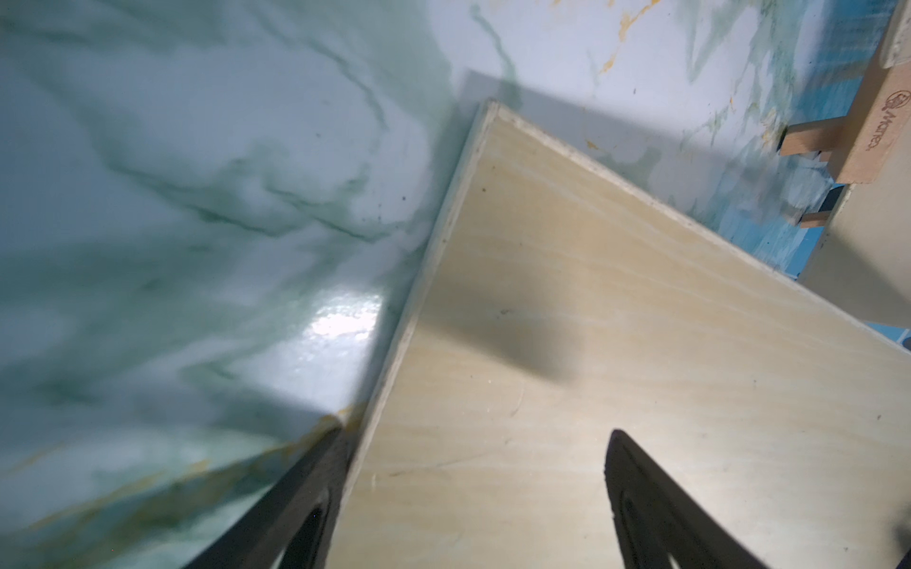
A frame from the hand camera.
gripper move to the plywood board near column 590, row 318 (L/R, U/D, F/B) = 0.046 metres right, 0.016 metres up and 0.039 metres forward
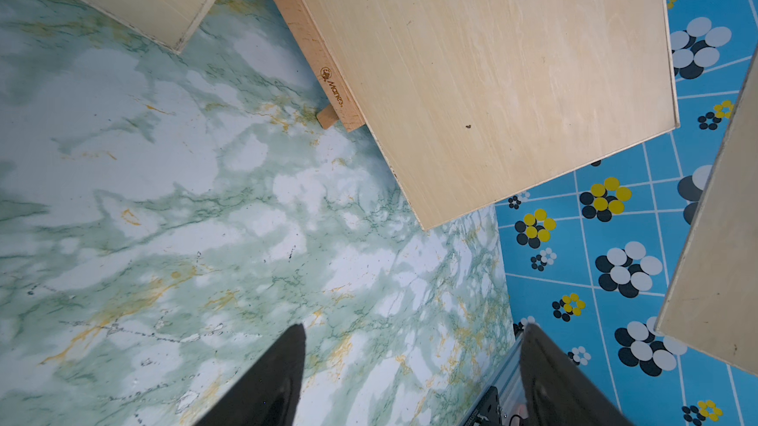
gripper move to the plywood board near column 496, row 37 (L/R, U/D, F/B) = 0.085 metres right, 0.072 metres up and 0.243 metres forward
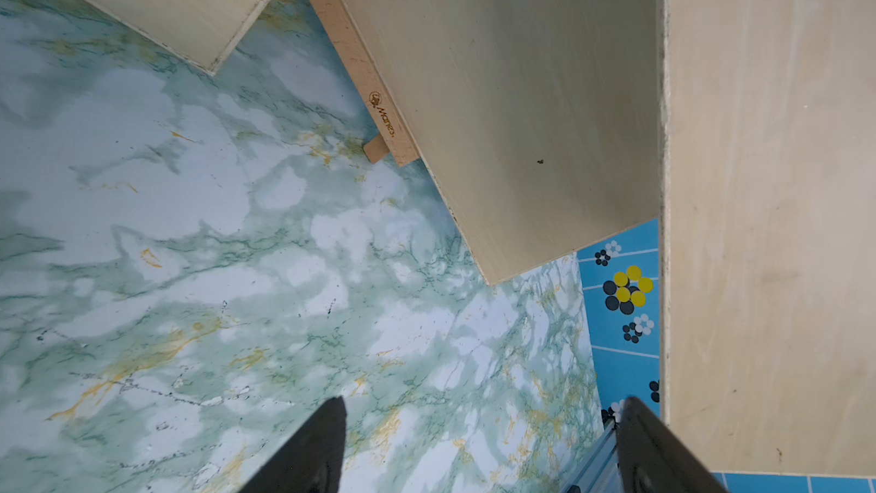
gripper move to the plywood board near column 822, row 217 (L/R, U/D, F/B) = 0.141 metres right, 0.018 metres up and 0.069 metres forward
